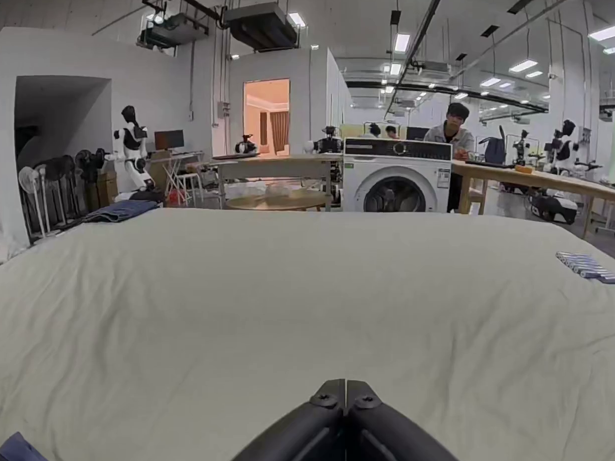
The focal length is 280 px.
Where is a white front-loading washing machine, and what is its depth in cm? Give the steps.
Position in the image: (386, 177)
Endpoints: (342, 173), (449, 179)
Apparent span = √((449 − 342)² + (179 − 173)²) = 107 px
Actual span ≈ 58.0 cm
Distance = focal length × actual span / apparent span = 280 × 58.0 / 107 = 151.8 cm
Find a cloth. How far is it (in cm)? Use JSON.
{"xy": [532, 368], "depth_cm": 29.9}
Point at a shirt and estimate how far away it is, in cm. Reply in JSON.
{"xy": [462, 139], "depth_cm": 225.2}
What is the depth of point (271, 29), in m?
4.106
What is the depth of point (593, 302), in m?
0.425
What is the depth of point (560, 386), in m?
0.262
